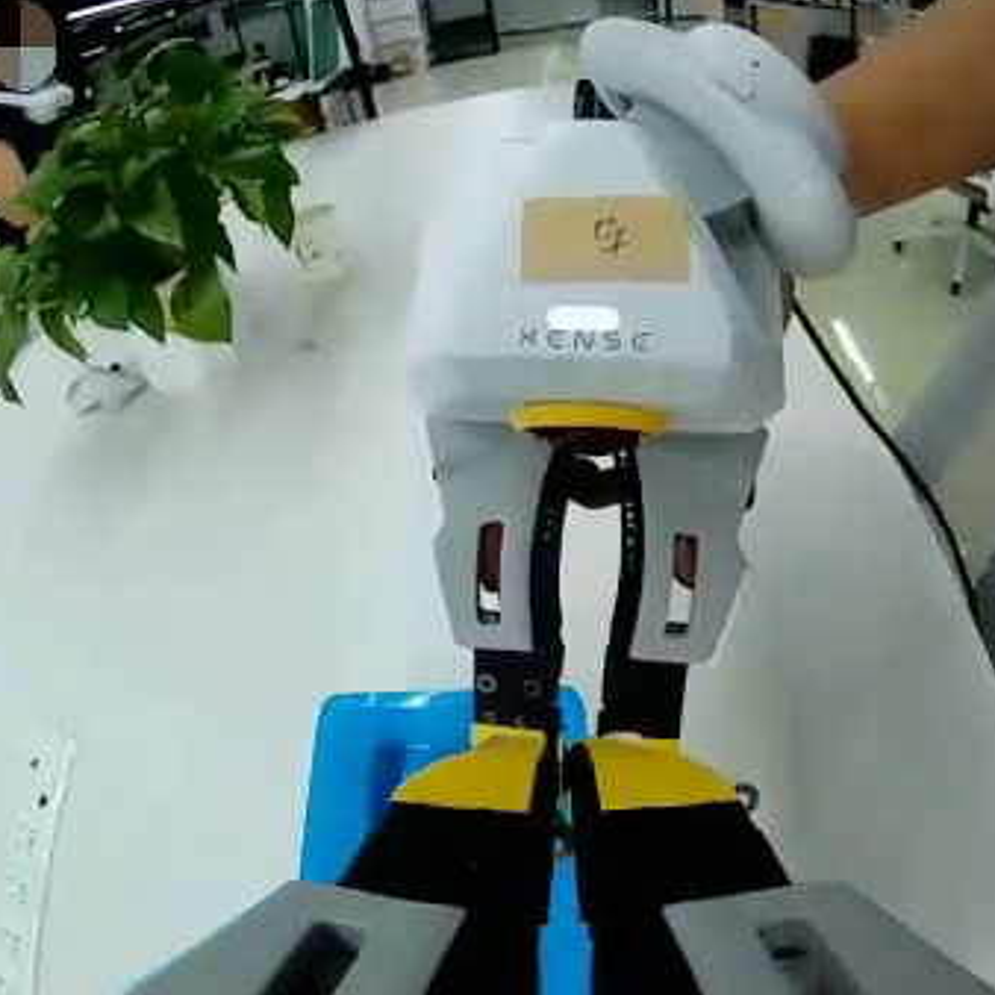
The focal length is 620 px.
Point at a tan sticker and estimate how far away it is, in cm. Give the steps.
Position in the image: (578, 236)
Edge pixels: (522, 238), (687, 238)
Size in the image = 687 - 522 = 165 px
Actual size ≈ 2.5 cm
Distance = focal length * actual size / size in the image = 620 * 2.5 / 165 = 9.4 cm
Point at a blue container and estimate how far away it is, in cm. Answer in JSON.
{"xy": [381, 737], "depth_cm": 27.9}
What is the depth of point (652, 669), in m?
0.150
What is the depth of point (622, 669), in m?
0.151
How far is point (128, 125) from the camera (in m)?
0.409
